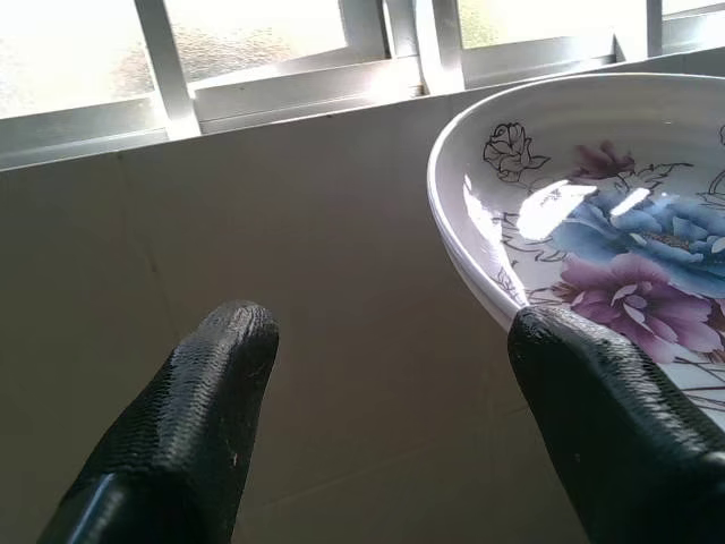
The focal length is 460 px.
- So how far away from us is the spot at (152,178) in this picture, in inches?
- 10.1 inches
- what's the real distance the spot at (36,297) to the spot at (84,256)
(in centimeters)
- 3.3 centimeters
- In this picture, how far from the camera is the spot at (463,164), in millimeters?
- 196 millimeters
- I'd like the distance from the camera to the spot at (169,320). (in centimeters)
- 27.6 centimeters
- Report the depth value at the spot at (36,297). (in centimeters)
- 25.1 centimeters
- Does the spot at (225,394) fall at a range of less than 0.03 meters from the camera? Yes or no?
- no
